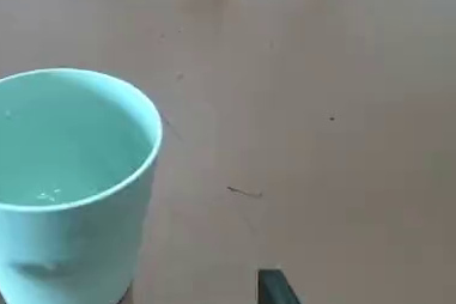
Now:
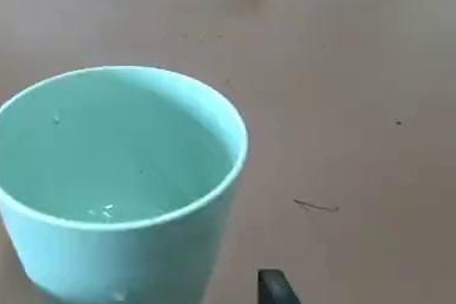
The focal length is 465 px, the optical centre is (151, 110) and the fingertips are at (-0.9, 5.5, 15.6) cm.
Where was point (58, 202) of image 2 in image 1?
[5, 189]
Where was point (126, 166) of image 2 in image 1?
[71, 155]
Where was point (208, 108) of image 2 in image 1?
[133, 105]
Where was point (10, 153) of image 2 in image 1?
out of view
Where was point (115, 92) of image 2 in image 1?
[57, 92]
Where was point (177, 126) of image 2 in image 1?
[111, 120]
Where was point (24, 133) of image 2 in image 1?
out of view
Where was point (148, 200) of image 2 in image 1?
[85, 184]
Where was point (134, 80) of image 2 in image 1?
[73, 82]
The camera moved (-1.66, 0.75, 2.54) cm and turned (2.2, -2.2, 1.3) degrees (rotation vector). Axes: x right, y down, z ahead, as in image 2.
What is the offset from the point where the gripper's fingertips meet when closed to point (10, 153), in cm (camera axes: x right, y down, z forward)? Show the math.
In image 1: out of view, so can't triangulate
Depth by eye ≈ 14.5 cm
Right of the camera = (x - centre x) * depth / focal length = (10 - 151) * 14.5 / 465 = -4.4 cm
Down from the camera = (y - centre y) * depth / focal length = (153 - 110) * 14.5 / 465 = 1.3 cm
From the fingertips = (right, down, depth) - fingertips = (-4.4, 1.3, 14.5) - (-0.9, 5.5, 15.6) = (-3.5, -4.2, -1.1) cm
Would the fingertips close on that exact spot? no
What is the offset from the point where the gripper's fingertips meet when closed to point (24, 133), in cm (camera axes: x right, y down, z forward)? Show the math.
In image 1: out of view, so can't triangulate
Depth by eye ≈ 15.3 cm
Right of the camera = (x - centre x) * depth / focal length = (24 - 151) * 15.3 / 465 = -4.2 cm
Down from the camera = (y - centre y) * depth / focal length = (133 - 110) * 15.3 / 465 = 0.8 cm
From the fingertips = (right, down, depth) - fingertips = (-4.2, 0.8, 15.3) - (-0.9, 5.5, 15.6) = (-3.3, -4.7, -0.3) cm
Would the fingertips close on that exact spot? no
